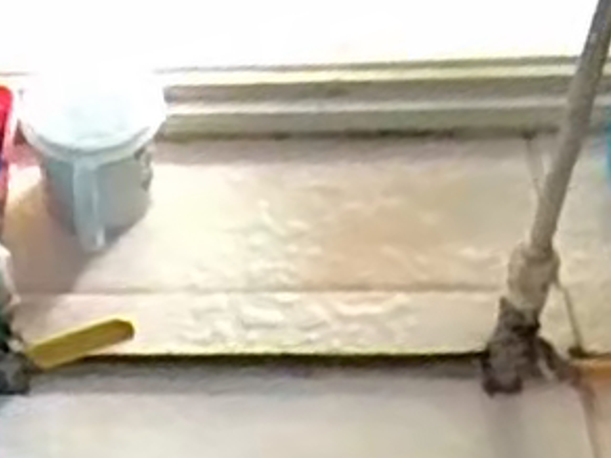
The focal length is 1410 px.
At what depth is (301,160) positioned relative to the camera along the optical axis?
102.4 centimetres

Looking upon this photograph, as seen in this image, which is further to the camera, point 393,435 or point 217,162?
point 217,162

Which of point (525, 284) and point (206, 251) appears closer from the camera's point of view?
point (525, 284)

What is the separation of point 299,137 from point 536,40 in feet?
0.602

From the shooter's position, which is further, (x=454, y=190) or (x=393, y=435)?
(x=454, y=190)

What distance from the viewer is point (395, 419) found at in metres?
0.906

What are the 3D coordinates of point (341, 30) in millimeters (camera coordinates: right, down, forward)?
(24, -135, 965)

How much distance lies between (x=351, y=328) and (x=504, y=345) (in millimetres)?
103

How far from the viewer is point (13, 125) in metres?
0.962

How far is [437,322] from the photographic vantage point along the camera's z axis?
0.918 metres

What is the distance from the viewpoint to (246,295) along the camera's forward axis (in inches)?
37.16

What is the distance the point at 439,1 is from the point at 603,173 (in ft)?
0.560

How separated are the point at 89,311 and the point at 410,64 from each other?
278 mm

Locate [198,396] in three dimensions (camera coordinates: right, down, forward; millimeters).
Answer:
(-69, 107, 907)

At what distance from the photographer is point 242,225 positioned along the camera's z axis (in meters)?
0.995

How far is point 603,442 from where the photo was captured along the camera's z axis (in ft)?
2.942

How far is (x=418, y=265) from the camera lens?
96.0 cm

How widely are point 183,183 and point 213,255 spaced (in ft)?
0.185

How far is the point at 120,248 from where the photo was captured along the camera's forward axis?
965 millimetres

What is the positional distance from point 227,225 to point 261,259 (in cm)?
3.3

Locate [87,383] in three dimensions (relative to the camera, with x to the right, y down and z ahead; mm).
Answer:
(-141, 100, 907)
